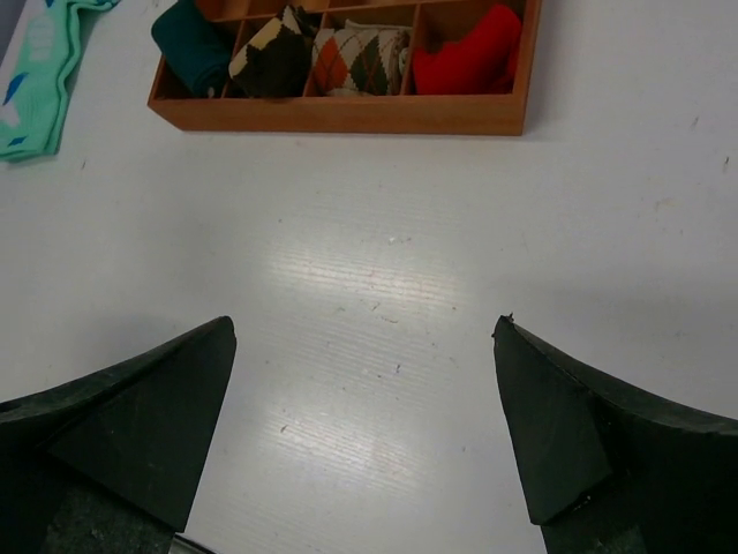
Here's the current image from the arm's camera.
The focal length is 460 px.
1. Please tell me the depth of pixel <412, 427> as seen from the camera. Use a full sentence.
Pixel <412, 427> is at a depth of 337 mm.
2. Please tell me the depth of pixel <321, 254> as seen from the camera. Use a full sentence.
Pixel <321, 254> is at a depth of 391 mm.
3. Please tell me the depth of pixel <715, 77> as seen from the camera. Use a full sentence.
Pixel <715, 77> is at a depth of 321 mm.
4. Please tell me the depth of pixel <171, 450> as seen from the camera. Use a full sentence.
Pixel <171, 450> is at a depth of 105 mm.
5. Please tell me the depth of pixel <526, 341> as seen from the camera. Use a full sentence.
Pixel <526, 341> is at a depth of 119 mm.
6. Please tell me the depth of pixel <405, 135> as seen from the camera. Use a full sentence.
Pixel <405, 135> is at a depth of 389 mm.
